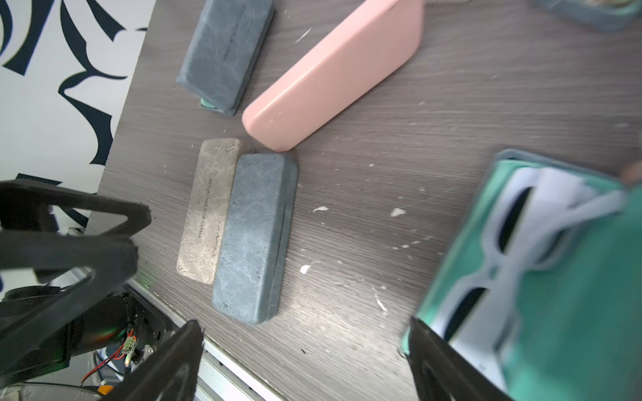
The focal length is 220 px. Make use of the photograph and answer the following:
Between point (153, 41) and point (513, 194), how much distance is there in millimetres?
653

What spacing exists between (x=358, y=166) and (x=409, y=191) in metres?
0.053

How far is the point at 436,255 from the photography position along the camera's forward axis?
0.181m

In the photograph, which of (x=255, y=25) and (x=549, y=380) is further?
(x=255, y=25)

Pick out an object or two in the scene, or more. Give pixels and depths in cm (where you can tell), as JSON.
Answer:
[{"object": "blue-grey glasses case", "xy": [253, 239]}, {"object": "open teal-lined case", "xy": [575, 321], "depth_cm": 12.2}]

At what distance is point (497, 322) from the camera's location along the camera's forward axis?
137 mm

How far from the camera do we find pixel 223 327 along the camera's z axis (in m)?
0.271

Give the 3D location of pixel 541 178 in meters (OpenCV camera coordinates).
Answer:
(0.142, -0.013, 0.137)

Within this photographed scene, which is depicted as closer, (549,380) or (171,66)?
(549,380)

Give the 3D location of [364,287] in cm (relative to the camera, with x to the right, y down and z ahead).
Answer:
(4.8, 7.2, 20.3)

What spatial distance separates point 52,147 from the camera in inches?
18.25

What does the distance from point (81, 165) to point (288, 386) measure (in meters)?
0.618

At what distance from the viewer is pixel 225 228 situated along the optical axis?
24.3cm

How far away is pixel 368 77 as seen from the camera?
0.195 metres

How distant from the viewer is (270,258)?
0.709 feet

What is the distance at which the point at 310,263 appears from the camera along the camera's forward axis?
231 millimetres

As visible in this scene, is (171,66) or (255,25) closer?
(255,25)

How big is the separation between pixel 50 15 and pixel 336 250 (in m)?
0.672
